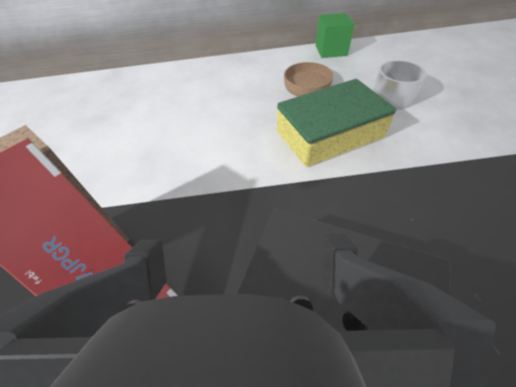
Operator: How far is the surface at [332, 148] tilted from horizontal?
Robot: Approx. 90 degrees
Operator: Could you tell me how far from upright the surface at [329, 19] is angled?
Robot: Approx. 90 degrees
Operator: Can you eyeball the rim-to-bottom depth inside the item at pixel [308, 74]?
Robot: Approx. 11 millimeters
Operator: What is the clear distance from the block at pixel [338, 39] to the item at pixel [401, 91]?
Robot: Approx. 86 millimeters
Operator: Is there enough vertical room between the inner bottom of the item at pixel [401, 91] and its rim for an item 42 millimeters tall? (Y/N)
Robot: N
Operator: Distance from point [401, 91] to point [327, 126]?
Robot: Approx. 114 millimeters
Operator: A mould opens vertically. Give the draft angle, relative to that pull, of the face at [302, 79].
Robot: Approx. 90 degrees
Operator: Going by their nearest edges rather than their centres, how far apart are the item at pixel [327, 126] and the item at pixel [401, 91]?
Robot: Approx. 29 millimeters
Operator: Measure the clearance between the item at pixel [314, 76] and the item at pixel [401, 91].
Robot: Approx. 48 millimeters
